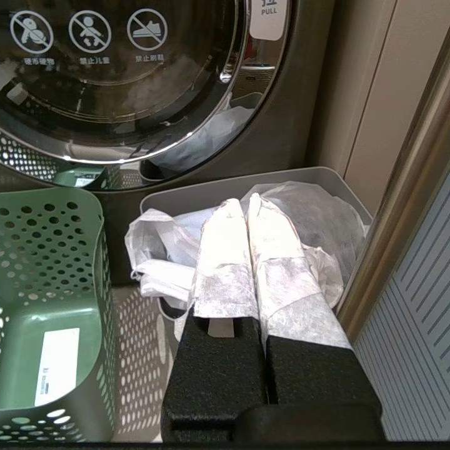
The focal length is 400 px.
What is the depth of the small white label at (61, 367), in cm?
80.0
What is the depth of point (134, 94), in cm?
59.2
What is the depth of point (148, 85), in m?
0.587
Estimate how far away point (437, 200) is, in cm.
32.5
